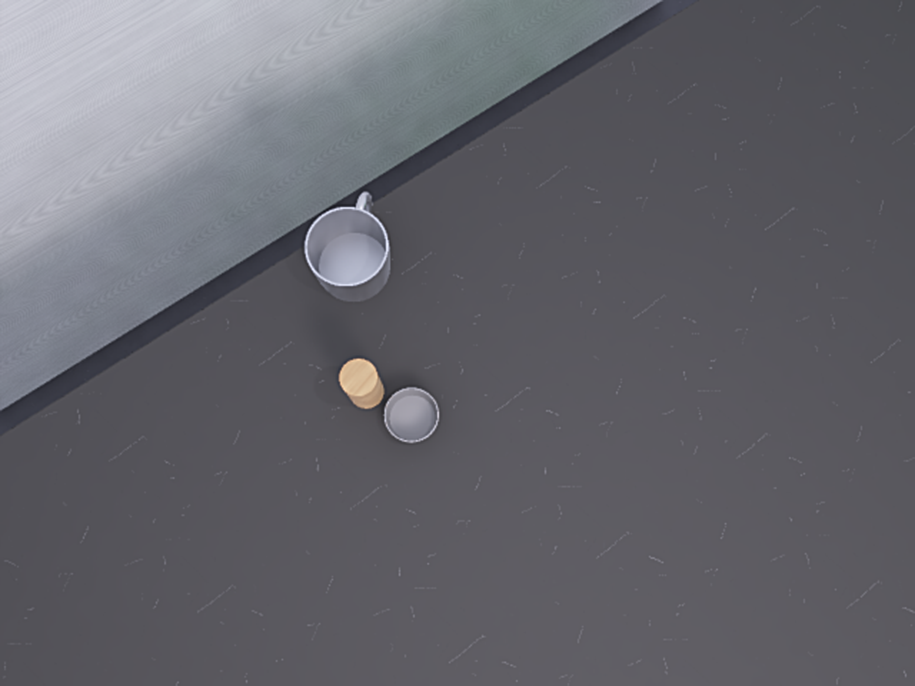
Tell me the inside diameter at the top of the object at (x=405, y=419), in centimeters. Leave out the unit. 5.4
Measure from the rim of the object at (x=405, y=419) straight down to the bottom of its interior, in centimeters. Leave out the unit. 2.5
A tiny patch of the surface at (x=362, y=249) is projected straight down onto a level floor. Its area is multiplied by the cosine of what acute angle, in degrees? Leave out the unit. 0
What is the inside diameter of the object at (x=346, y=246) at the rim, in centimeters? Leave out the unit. 8.1
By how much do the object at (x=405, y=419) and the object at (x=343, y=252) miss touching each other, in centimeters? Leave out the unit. 10.9
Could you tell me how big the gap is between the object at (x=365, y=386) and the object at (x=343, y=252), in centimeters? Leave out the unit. 7.8
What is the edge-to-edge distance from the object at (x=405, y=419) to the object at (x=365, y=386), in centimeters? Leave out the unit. 1.1
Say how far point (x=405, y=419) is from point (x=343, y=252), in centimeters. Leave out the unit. 19.6
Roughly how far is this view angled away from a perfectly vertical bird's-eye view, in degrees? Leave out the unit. 12
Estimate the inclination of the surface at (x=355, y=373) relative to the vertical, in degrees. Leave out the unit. 90
